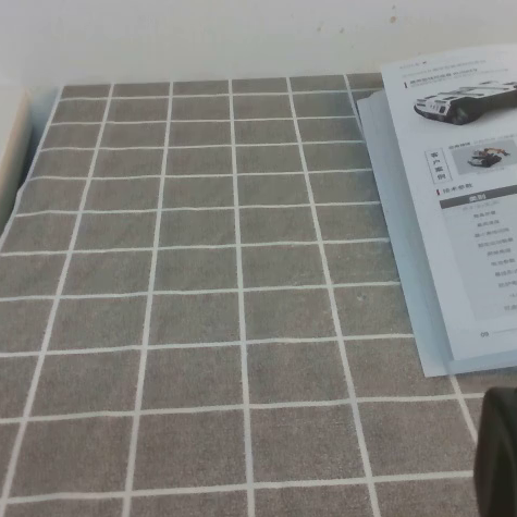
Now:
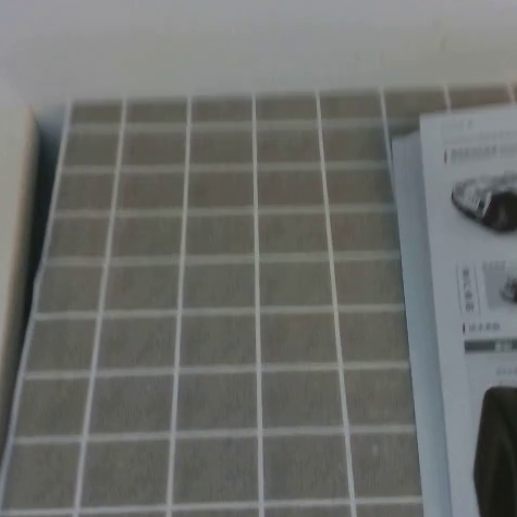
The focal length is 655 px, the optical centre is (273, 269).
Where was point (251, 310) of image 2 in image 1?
[231, 208]
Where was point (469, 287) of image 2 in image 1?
[439, 164]
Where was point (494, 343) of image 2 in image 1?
[468, 197]
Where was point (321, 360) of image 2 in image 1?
[301, 239]
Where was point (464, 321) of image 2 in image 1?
[437, 188]
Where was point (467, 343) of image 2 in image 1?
[442, 202]
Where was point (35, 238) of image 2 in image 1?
[20, 181]
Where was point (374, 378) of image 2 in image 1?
[355, 247]
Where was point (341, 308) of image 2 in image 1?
[317, 204]
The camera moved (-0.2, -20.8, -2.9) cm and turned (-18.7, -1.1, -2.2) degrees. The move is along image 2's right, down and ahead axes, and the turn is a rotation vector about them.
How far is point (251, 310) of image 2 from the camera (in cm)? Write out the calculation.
In image 1: (231, 208)
Lens distortion: small
With the camera's turn undone = (231, 208) rotated by (18.7, 1.1, 2.2) degrees = (247, -24)
Shift in y = -24 - 310 = -334 px
Pixels from centre = -24 - 269 = -293 px
Depth = (focal length × move down - pixels from centre × move ahead) / shift = (655 × (-20.8) - (-293) × (-2.9)) / (-334) = (-13624 - 849.7) / (-334) = -14473.7 / (-334) = 43.3 cm
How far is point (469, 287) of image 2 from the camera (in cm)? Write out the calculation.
In image 1: (439, 164)
Lens distortion: small
With the camera's turn undone = (439, 164) rotated by (18.7, 1.1, 2.2) degrees = (481, -70)
Shift in y = -70 - 287 = -357 px
Pixels from centre = -70 - 269 = -339 px
Depth = (focal length × move down - pixels from centre × move ahead) / shift = (655 × (-20.8) - (-339) × (-2.9)) / (-357) = (-13624 - 983.1) / (-357) = -14607.1 / (-357) = 40.9 cm
